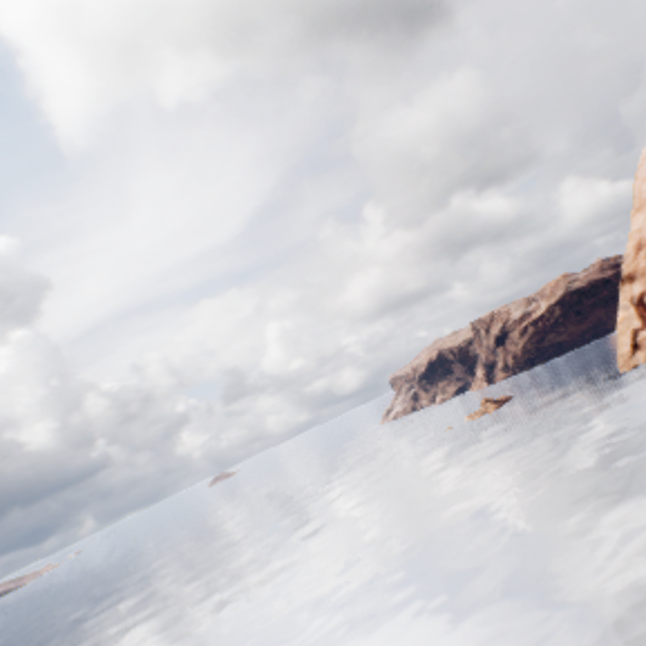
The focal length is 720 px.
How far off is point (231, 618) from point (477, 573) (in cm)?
2745

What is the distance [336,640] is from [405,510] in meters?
28.6

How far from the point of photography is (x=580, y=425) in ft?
225

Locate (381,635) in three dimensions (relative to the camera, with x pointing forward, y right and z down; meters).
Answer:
(38.37, 3.33, 17.67)

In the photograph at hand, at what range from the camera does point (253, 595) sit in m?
64.1

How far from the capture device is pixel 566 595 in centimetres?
3162

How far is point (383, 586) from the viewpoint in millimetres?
47339

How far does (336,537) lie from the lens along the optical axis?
2848 inches

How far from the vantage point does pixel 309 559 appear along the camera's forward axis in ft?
223

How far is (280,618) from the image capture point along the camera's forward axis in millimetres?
52316

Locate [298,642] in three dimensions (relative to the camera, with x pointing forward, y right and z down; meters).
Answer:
(44.48, -1.48, 20.70)

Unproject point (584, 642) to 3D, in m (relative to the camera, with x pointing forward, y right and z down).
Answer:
(26.53, 10.50, 12.86)

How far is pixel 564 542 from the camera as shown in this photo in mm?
38755

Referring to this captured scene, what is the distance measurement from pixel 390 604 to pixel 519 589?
10.6m

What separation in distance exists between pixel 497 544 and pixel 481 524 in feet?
21.2

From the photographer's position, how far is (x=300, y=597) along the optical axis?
55.2m
